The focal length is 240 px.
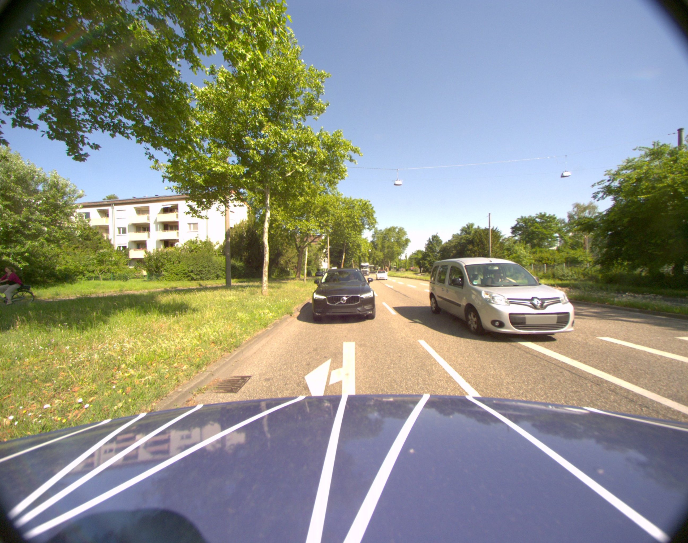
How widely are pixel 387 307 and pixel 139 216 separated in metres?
44.8

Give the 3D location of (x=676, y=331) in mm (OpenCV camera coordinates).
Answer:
(7917, 1368, 5780)

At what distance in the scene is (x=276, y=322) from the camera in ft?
23.9

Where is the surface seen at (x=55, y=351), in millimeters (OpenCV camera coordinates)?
(-5452, 1459, 4549)

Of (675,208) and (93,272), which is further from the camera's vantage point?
(93,272)

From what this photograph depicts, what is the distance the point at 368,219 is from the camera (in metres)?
28.4

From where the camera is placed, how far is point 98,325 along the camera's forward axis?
22.2 ft

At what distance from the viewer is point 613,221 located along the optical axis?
15.1 meters

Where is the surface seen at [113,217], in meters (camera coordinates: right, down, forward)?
(-38.04, -9.26, 39.65)

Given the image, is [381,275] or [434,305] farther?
[381,275]

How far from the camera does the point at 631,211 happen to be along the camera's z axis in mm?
13974

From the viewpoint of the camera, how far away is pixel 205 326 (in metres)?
6.33

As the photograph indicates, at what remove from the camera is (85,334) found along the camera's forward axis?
18.1ft

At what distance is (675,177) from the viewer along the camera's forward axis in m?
12.4

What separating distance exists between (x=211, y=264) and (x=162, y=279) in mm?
5647

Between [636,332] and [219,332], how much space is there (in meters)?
9.87

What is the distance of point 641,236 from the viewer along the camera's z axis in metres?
14.3

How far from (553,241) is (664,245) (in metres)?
38.3

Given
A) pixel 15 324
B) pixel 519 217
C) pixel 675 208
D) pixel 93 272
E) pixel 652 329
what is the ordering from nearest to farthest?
pixel 652 329 < pixel 15 324 < pixel 675 208 < pixel 93 272 < pixel 519 217

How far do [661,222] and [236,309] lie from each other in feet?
73.4

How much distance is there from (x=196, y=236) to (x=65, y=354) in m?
36.9

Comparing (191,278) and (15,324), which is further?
(191,278)

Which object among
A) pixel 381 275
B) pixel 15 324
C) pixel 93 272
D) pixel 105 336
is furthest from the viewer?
pixel 381 275
